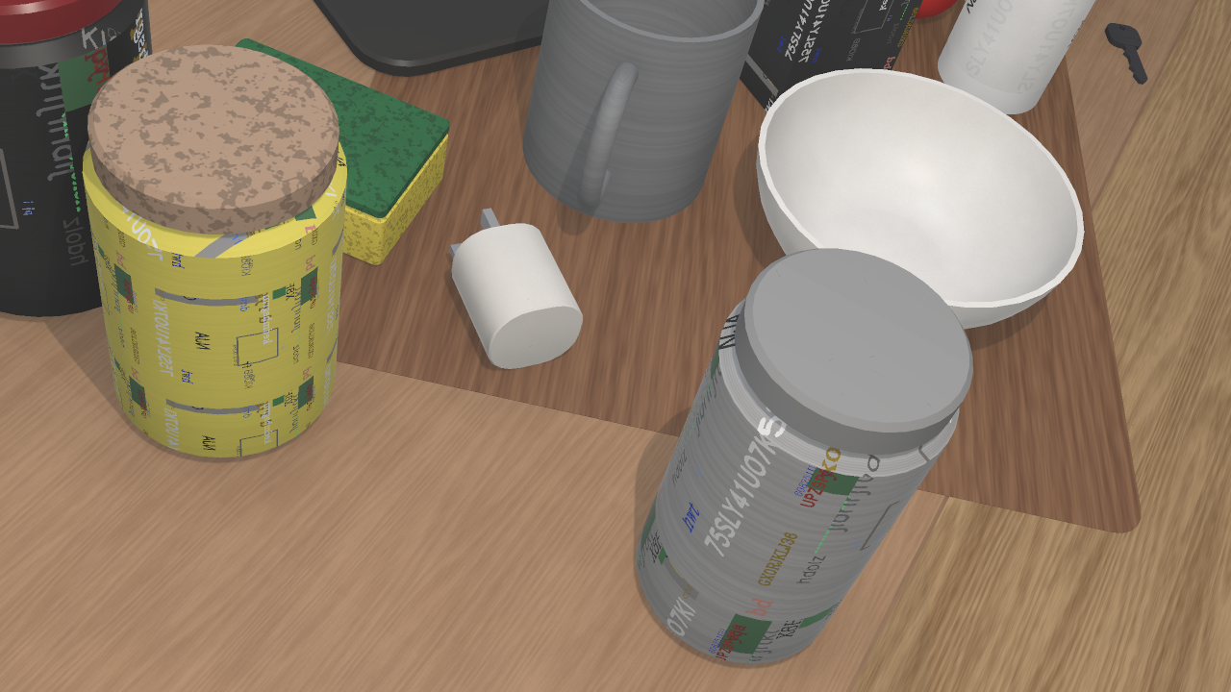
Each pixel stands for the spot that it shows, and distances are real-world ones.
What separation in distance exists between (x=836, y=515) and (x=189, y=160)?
223 millimetres

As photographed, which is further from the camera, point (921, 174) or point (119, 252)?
point (921, 174)

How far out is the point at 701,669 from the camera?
47.7 cm

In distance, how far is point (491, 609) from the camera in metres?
0.47

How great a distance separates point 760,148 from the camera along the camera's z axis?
1.916ft

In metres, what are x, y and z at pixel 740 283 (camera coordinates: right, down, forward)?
(0.057, -0.029, 0.604)

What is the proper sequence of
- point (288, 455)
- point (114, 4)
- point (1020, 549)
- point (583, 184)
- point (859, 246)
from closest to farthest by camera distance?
point (114, 4) → point (288, 455) → point (583, 184) → point (859, 246) → point (1020, 549)

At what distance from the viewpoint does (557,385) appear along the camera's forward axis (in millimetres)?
545

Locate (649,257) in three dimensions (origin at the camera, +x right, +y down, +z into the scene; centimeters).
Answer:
(1.6, -4.0, 60.3)

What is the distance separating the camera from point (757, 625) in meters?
0.45

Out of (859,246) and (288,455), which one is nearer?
(288,455)

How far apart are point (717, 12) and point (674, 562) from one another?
0.901 ft

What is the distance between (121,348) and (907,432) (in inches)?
10.47

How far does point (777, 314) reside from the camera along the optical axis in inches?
15.37

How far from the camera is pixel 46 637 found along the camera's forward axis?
0.44 meters

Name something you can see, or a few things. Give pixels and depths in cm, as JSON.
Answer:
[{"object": "mug", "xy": [655, 93], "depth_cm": 55.5}, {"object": "key", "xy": [1130, 47], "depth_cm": 78.9}]

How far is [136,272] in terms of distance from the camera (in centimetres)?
41.6

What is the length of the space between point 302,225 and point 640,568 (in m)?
0.17
